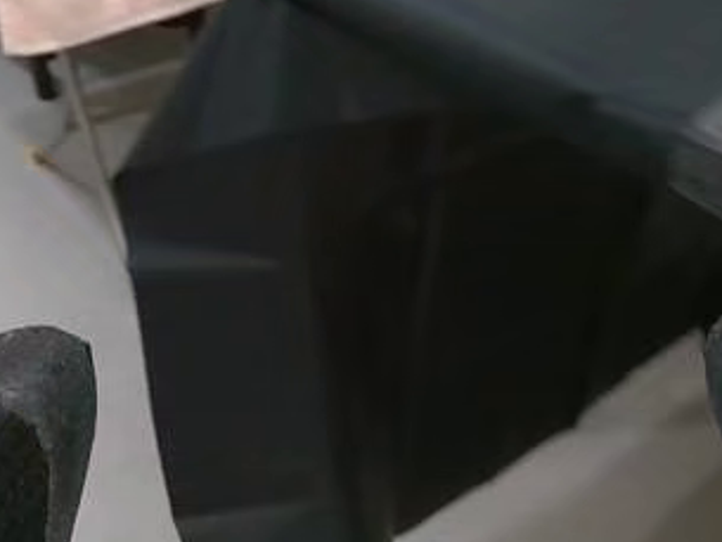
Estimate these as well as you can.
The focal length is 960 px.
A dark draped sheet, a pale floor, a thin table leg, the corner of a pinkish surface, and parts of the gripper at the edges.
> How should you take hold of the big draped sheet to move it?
Pinch a loose fold or edge of it and pull slowly, so that you don't drag along anything it may be covering.
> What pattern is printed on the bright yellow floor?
The floor isn't bright yellow; it's a plain, pale grey.
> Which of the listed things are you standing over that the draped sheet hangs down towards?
Floor
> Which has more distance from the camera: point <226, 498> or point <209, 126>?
point <226, 498>
